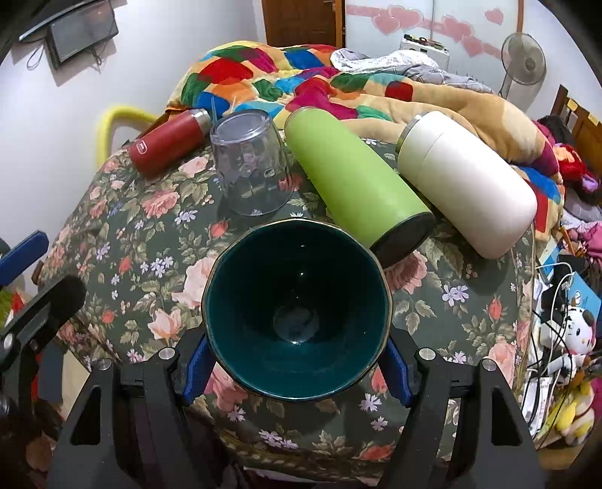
[request] Estimate how far from the lens the dark green cup @ column 297, row 312 is. [cm] Digits only.
[reply] 13.8
[request] Compute the depth of the floral tabletop @ column 124, row 240 in camera coordinates. [cm] Digits only.
[reply] 23.3
[request] what's the real distance pixel column 377, row 79 to pixel column 348, row 272
[cm] Digits only.
[reply] 70.8
[request] What depth would a depth sensor at the camera report for pixel column 132, row 261? [cm] Digits only.
[reply] 21.5
[request] Between pixel column 168, row 85 and the floral tabletop @ column 124, row 240, how far is it? [cm] Digits only.
[reply] 159.2
